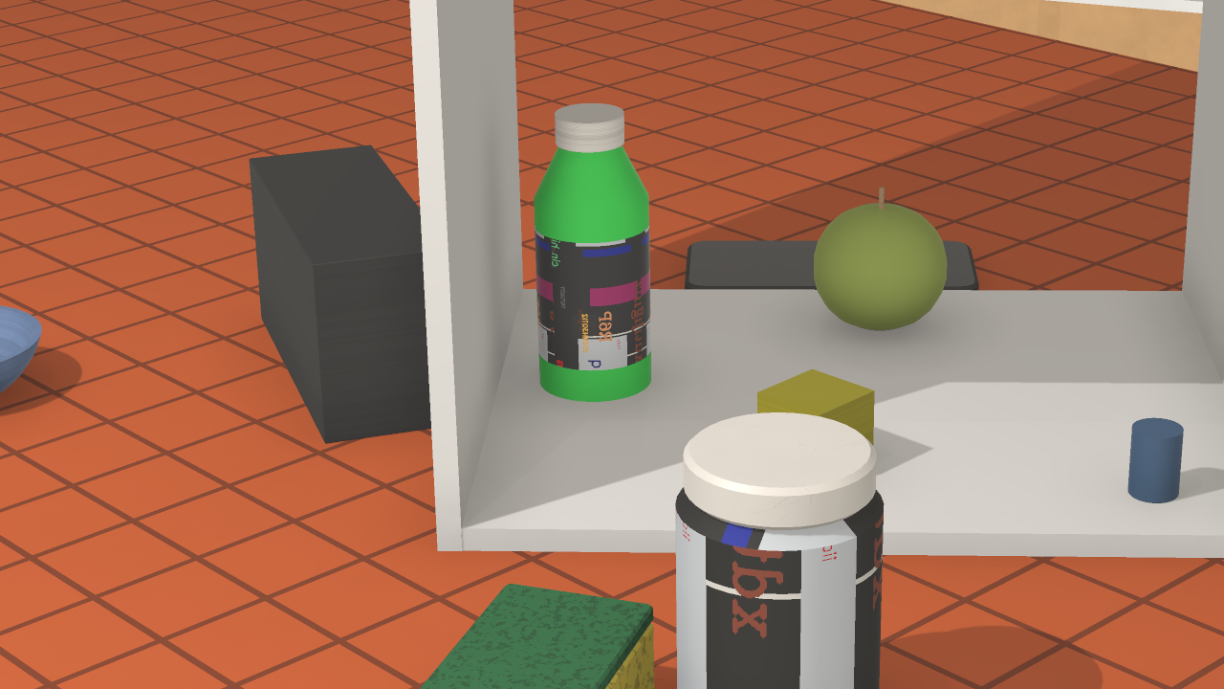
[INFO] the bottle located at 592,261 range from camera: 106.0 cm
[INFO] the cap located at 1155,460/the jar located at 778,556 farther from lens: The cap
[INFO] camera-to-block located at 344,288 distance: 104.9 cm
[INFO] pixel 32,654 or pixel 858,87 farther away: Pixel 858,87
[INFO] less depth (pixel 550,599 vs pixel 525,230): Pixel 550,599
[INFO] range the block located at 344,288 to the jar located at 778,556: 32.5 cm
